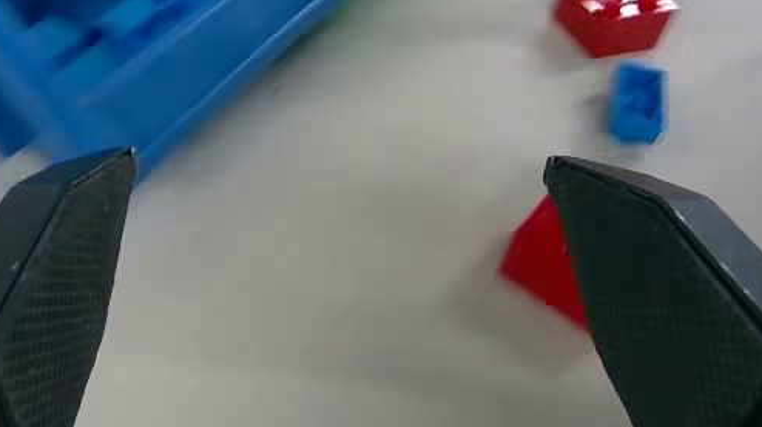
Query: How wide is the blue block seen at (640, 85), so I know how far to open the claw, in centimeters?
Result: 1.8 cm
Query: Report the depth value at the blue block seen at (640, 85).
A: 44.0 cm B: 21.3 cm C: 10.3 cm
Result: B: 21.3 cm
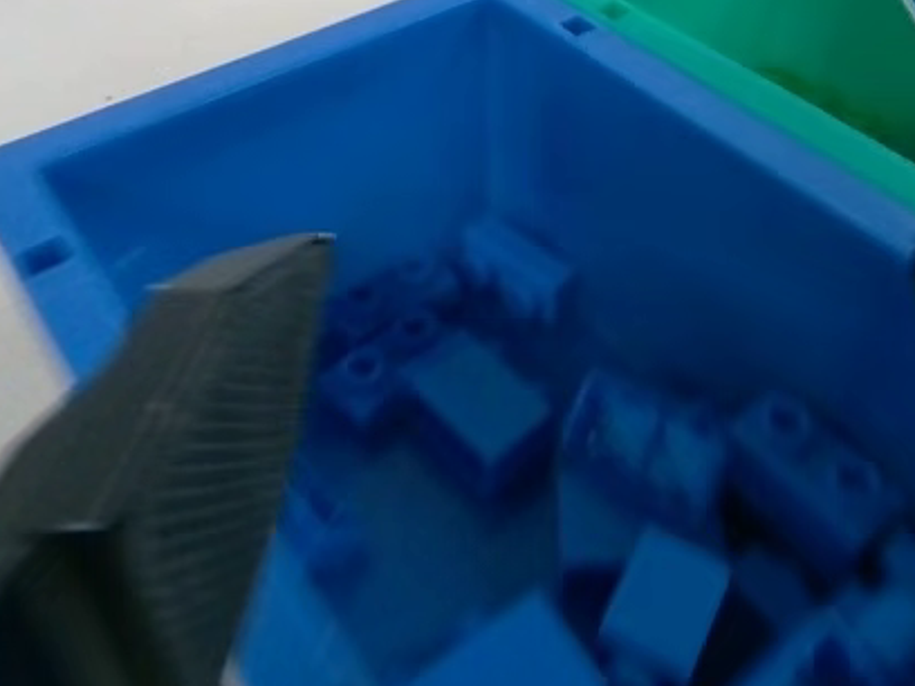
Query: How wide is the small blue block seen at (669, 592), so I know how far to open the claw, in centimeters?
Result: 1.6 cm
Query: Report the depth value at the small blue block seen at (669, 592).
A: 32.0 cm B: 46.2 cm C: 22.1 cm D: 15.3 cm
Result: D: 15.3 cm
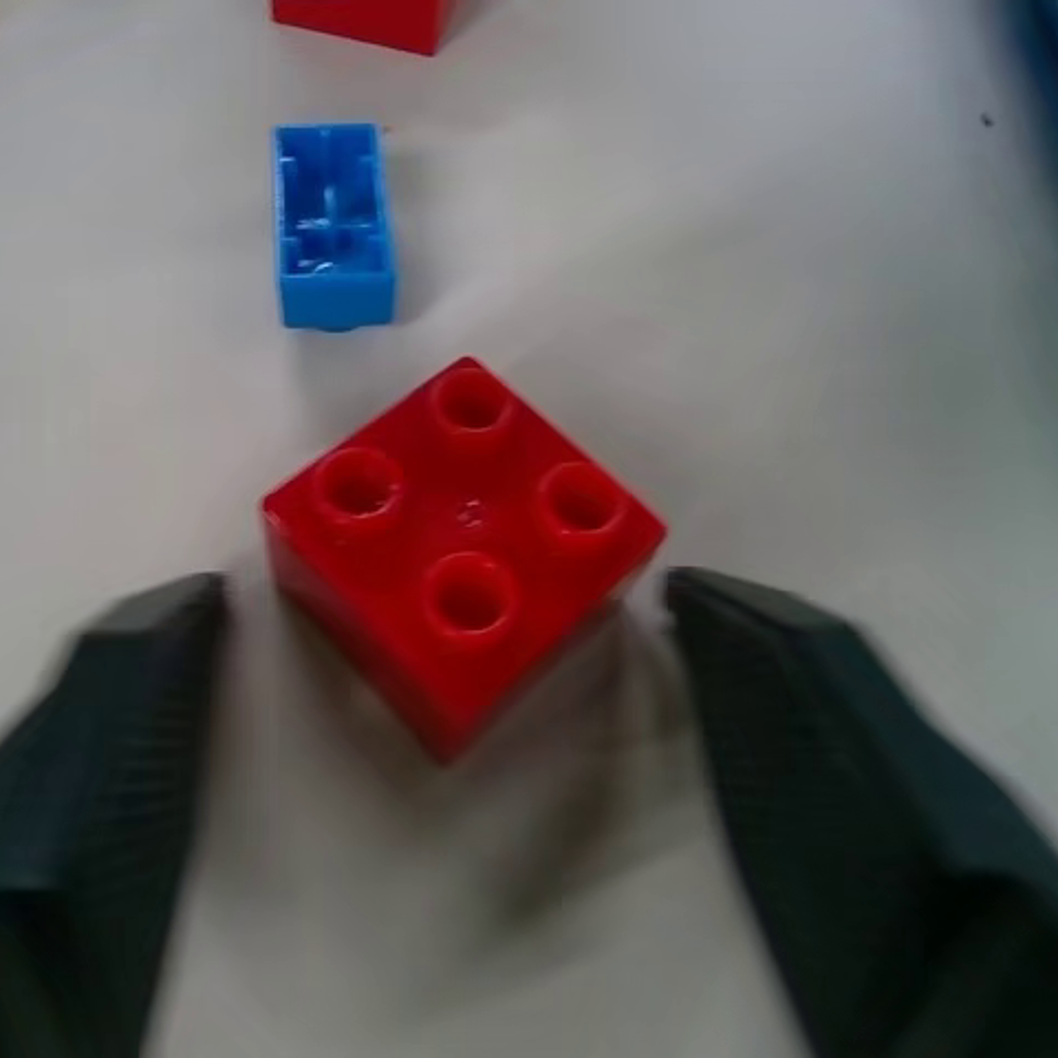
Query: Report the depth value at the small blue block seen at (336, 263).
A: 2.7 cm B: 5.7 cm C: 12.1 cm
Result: C: 12.1 cm
